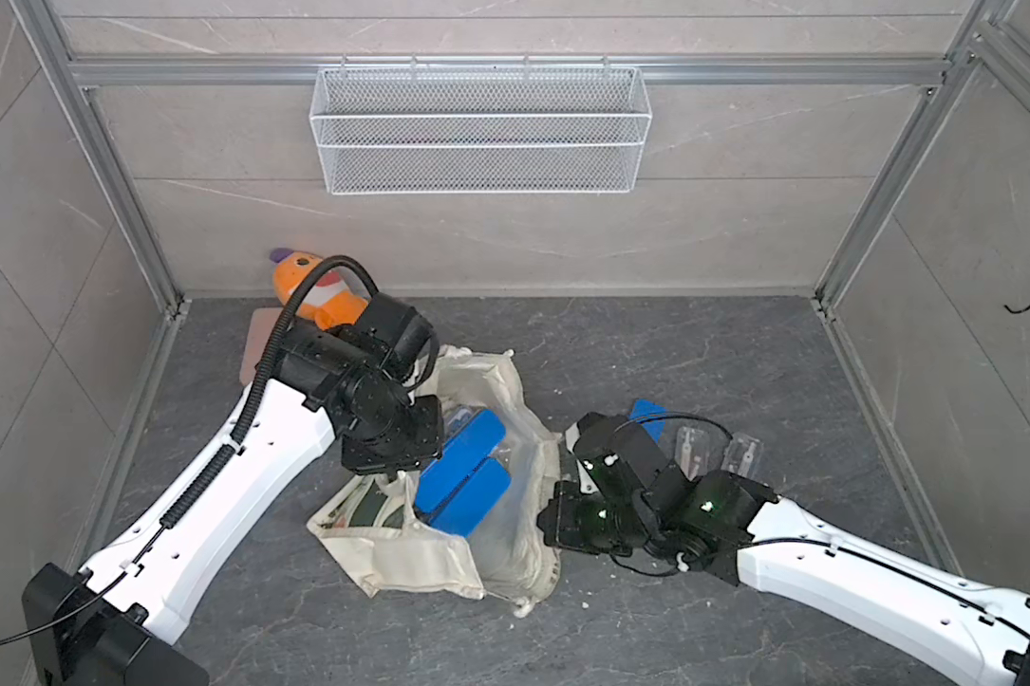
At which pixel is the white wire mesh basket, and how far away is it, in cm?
(372, 142), 95.4 cm
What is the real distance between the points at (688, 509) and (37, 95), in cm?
93.8
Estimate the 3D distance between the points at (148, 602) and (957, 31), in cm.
112.7
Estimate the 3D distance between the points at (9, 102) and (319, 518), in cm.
64.0
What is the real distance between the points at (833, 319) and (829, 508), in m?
0.438
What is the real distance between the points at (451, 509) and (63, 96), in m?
0.763
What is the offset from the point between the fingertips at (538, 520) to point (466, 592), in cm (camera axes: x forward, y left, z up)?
-7.5, 8.3, -5.8
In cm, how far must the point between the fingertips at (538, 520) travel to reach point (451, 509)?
14.5
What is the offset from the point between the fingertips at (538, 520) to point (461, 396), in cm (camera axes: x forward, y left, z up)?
18.5, 9.1, 13.3
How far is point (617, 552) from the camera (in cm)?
72.5
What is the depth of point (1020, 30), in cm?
85.6
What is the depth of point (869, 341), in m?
1.189
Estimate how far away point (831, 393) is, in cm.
111.0
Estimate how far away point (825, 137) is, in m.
1.033
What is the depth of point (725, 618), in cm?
87.7
